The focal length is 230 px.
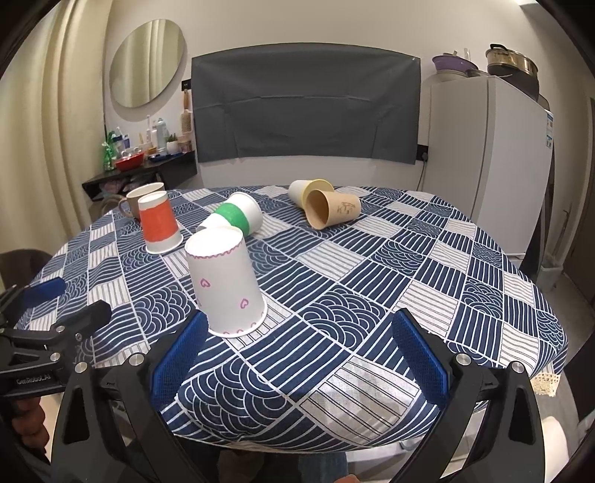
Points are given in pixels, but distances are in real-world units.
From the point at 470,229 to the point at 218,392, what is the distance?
0.543 m

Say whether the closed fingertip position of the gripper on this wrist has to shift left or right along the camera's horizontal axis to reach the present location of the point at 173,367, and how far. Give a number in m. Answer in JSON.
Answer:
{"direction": "left", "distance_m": 0.049}

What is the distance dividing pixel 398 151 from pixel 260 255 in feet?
3.337

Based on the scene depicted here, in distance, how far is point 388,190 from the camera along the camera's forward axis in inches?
23.32

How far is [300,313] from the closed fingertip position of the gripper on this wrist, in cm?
11.2

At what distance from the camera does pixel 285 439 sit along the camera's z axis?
0.123m

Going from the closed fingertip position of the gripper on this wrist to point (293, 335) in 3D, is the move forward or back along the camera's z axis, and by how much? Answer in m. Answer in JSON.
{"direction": "forward", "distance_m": 0.081}

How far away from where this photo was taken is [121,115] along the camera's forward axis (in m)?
0.898

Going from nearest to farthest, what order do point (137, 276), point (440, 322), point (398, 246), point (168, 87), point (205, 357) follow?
point (205, 357) → point (440, 322) → point (137, 276) → point (398, 246) → point (168, 87)

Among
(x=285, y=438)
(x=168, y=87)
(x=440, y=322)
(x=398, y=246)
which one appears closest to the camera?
(x=285, y=438)

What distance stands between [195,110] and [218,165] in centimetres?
33.8

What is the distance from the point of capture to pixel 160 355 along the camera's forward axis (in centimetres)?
6.8

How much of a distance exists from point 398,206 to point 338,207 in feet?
0.728

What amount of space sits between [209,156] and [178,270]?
98.3 cm

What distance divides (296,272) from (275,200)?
0.280 metres

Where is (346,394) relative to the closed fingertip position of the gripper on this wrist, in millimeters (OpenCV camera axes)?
(38, 80, 23)

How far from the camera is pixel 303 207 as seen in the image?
42.0 centimetres

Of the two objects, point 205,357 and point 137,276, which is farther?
point 137,276

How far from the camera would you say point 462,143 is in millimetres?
687

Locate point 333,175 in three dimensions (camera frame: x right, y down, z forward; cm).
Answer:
(18.5, -36.0, 110.4)

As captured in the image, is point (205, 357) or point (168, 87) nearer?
point (205, 357)

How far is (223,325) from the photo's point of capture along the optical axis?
19.9 cm

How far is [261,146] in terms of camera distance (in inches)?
41.08

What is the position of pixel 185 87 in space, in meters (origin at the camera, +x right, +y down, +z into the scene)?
(-0.585, -0.840, 0.876)

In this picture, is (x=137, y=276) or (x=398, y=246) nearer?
(x=137, y=276)

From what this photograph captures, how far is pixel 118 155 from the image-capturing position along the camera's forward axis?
94.3 cm

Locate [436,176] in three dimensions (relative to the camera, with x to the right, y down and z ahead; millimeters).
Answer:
(695, -353, 950)
